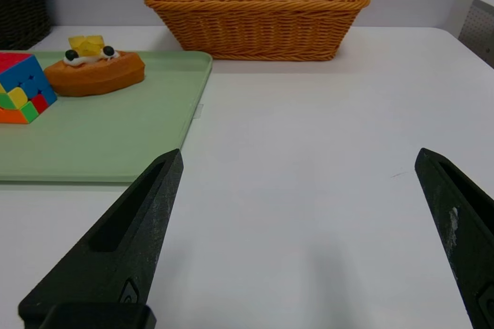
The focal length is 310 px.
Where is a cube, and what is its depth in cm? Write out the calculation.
Location: (10, 91)
Endpoints: (11, 53), (11, 123)
Span in the image = 123 − 53 = 70 px
Actual span ≈ 7.3 cm
Depth = focal length × actual span ÷ span in the image = 310 × 7.3 ÷ 70 = 32.3 cm
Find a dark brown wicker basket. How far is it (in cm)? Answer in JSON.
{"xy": [7, 22], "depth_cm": 43.9}
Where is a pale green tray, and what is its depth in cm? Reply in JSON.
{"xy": [93, 140], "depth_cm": 30.1}
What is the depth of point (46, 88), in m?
0.343
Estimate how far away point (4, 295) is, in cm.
18.8
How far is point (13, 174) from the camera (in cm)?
25.8
